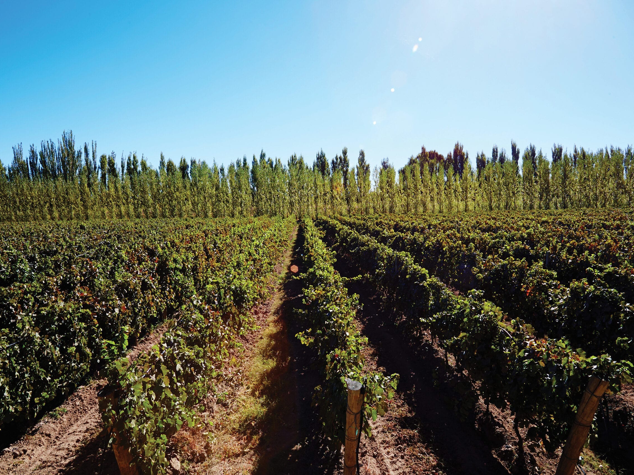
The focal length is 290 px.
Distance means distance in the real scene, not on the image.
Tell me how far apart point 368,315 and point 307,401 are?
448cm

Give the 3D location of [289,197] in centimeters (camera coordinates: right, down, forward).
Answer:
(-521, -752, 5495)

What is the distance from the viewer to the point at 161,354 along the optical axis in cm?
414

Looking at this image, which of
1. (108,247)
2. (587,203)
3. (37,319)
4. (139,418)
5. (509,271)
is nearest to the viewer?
(139,418)

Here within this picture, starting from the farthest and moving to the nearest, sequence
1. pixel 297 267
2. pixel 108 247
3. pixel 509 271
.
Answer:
pixel 297 267
pixel 108 247
pixel 509 271

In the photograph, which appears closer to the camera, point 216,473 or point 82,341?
point 216,473

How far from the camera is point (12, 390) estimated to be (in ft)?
13.7

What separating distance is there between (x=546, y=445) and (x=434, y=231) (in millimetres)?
13759

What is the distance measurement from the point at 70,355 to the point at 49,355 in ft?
1.71

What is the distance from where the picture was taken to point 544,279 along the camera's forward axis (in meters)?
6.99

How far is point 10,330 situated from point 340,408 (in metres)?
5.85

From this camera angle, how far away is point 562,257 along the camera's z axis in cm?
912

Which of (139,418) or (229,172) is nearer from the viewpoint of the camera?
(139,418)

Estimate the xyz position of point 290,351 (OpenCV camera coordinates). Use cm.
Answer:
(-66, 280, 720)

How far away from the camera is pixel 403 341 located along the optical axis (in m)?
7.60

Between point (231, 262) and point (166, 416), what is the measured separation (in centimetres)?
632

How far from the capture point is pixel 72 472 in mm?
3764

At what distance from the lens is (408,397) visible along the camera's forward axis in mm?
5434

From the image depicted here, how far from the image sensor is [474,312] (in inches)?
200

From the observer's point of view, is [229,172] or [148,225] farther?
[229,172]

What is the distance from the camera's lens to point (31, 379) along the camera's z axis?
442cm

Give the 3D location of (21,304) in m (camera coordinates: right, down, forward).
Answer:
(-5.67, 1.29, 5.59)

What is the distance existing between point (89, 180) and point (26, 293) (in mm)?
70275
